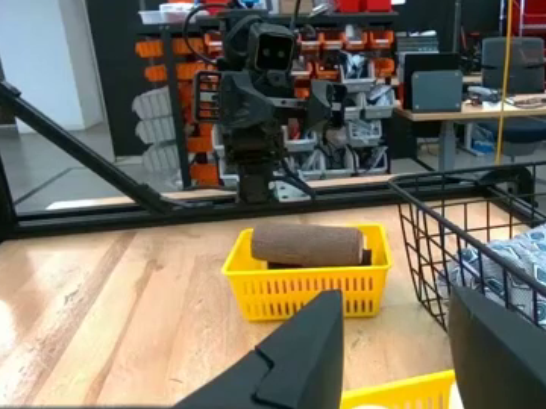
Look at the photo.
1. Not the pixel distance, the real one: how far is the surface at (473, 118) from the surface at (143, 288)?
Roughly 1.84 meters.
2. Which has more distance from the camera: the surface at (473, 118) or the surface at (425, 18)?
The surface at (425, 18).
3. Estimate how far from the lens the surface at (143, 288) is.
Roughly 0.56 meters.
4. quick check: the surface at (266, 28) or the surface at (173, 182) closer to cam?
The surface at (266, 28).
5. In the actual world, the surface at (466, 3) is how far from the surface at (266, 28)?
Roughly 3.83 meters.
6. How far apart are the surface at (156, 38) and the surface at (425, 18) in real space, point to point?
Roughly 2.30 meters.
